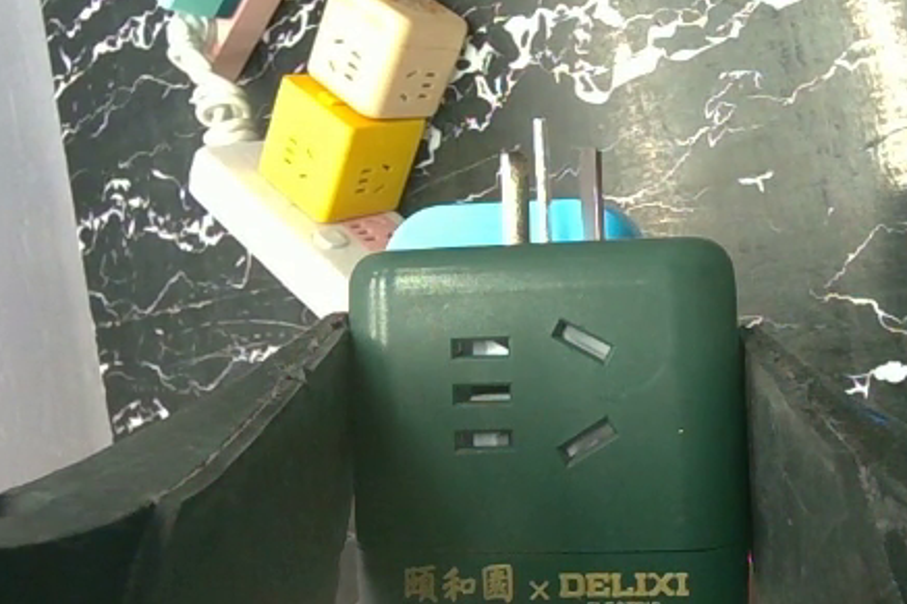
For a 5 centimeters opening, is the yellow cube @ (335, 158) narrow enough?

No.

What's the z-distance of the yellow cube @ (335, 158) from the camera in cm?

46.4 centimeters.

